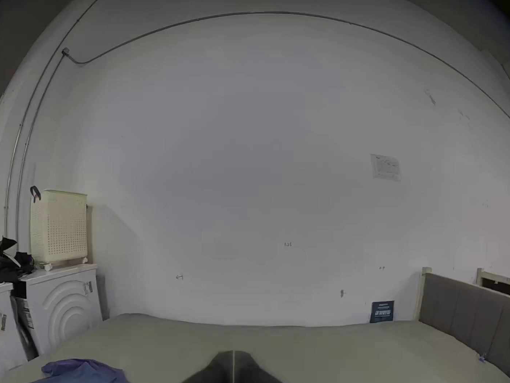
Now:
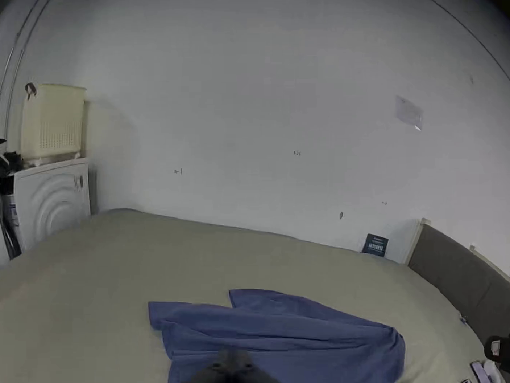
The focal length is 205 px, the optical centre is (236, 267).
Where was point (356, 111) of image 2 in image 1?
[336, 185]
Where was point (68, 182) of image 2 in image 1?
[78, 288]
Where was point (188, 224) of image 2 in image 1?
[195, 328]
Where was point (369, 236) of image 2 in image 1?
[375, 304]
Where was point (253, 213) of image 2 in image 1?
[256, 309]
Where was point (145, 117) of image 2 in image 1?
[143, 224]
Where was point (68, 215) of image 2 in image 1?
[81, 319]
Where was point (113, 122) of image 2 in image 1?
[115, 229]
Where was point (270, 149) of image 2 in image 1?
[262, 245]
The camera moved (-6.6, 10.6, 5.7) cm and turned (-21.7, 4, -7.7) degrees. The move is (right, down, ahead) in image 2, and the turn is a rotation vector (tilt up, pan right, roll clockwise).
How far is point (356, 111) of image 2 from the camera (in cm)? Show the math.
Same point in image 1: (336, 185)
Lens distortion: too large to triangulate
Depth ≈ 79.2 cm
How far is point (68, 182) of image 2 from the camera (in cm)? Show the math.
Same point in image 1: (78, 288)
Lens distortion: too large to triangulate
Depth ≈ 83.8 cm
